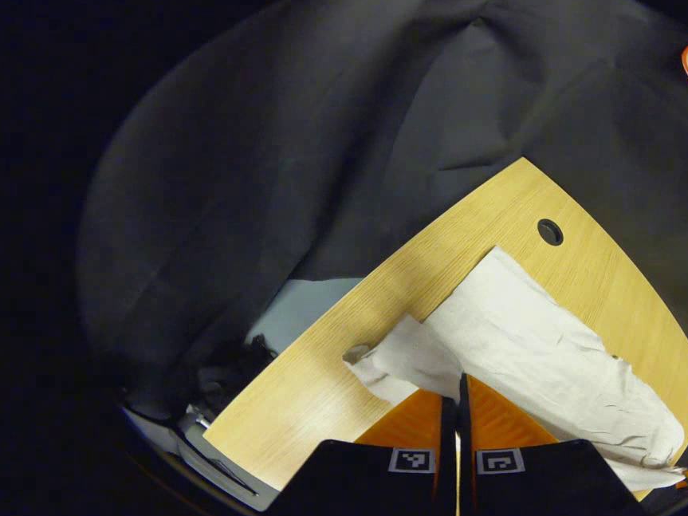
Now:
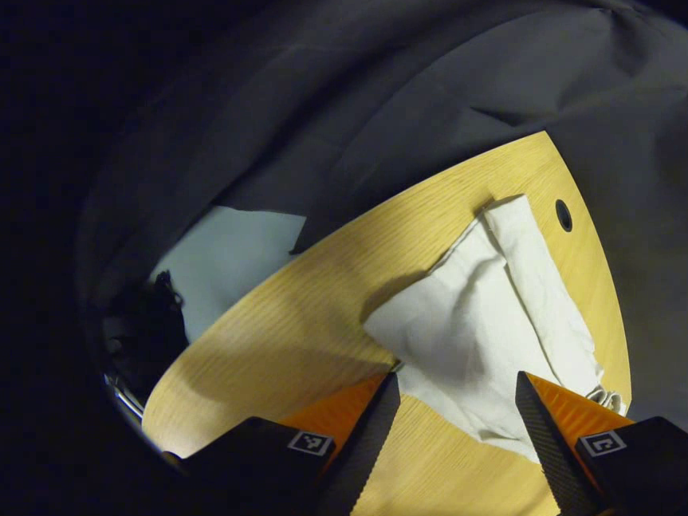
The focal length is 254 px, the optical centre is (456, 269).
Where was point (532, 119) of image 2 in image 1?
[494, 154]
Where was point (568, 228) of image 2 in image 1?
[558, 241]
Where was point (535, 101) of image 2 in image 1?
[483, 143]
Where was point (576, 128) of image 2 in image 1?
[544, 146]
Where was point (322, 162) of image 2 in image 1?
[355, 235]
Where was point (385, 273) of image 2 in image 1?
[375, 318]
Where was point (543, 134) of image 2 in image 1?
[521, 161]
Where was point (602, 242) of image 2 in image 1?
[614, 238]
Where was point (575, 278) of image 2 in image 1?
[579, 287]
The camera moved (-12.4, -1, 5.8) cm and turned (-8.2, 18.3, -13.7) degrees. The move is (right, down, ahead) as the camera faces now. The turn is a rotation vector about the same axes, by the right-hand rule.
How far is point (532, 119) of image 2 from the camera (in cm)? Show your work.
In image 1: (494, 154)
Lens distortion: too large to triangulate
Estimated depth ≈ 33.6 cm
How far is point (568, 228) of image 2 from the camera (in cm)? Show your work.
In image 1: (558, 241)
Lens distortion: too large to triangulate
Estimated depth ≈ 37.9 cm
